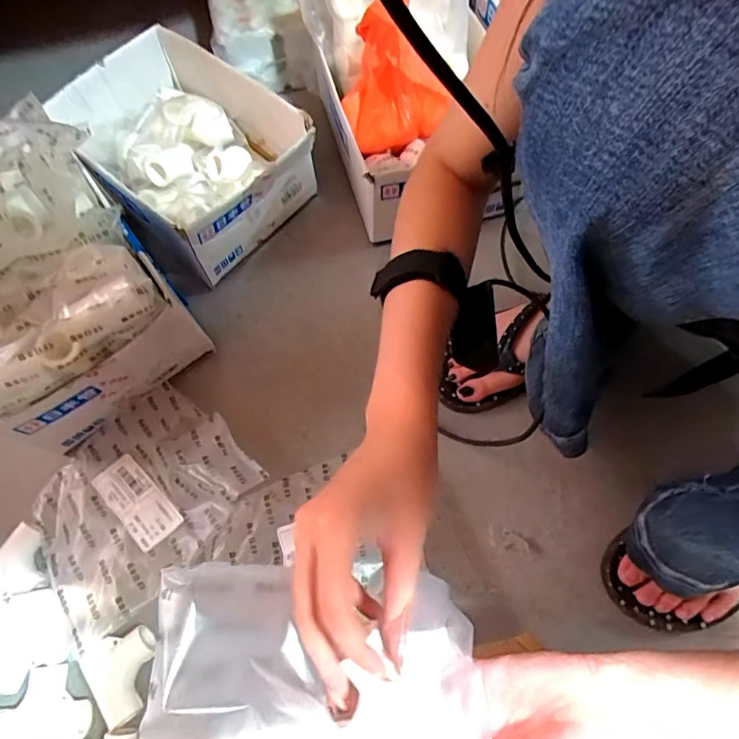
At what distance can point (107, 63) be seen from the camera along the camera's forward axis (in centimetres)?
61.3

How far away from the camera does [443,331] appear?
326 mm

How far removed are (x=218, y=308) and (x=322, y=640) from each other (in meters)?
0.430

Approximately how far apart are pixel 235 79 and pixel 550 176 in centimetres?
56.7

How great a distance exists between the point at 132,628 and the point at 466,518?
0.329m

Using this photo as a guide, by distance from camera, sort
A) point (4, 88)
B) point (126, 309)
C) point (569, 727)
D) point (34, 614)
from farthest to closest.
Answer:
point (4, 88) > point (34, 614) > point (126, 309) > point (569, 727)

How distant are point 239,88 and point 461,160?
0.409m

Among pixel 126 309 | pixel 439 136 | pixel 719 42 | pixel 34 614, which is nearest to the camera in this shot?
pixel 719 42

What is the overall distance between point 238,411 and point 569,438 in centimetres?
34.4

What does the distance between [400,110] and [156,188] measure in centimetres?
30.7

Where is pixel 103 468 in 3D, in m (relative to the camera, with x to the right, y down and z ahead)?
(-0.267, 0.099, 0.495)

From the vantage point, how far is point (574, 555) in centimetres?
48.4

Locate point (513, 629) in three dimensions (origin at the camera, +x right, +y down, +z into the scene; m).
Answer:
(0.133, 0.239, 0.453)

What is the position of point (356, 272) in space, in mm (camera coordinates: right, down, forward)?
(-17, -122, 619)

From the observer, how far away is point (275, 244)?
628 mm

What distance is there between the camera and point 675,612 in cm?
43.3

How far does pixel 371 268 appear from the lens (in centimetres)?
62.2

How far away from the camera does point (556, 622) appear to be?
0.457 metres

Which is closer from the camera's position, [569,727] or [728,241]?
[728,241]

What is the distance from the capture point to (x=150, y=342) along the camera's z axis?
47.0 cm

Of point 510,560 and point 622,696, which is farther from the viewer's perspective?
point 510,560

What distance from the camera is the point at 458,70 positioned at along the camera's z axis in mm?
632

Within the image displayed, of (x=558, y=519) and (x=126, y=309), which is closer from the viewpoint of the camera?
(x=126, y=309)
